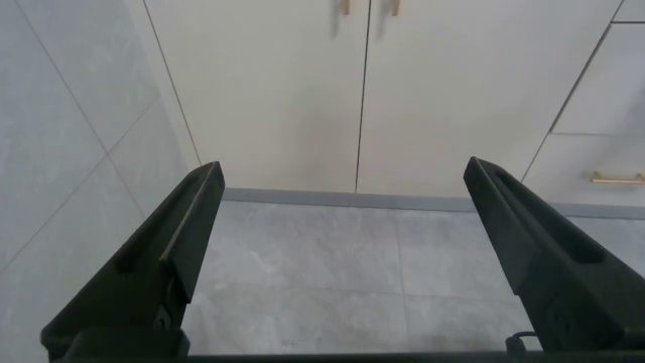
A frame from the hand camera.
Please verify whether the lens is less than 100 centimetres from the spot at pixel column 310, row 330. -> Yep
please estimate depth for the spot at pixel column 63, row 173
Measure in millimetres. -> 493 millimetres
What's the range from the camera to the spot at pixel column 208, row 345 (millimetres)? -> 763 millimetres
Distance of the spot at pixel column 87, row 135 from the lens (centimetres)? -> 53.6 centimetres
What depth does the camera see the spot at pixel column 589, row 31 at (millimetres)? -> 586 millimetres
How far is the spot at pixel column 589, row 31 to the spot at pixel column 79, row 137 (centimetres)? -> 89.4 centimetres
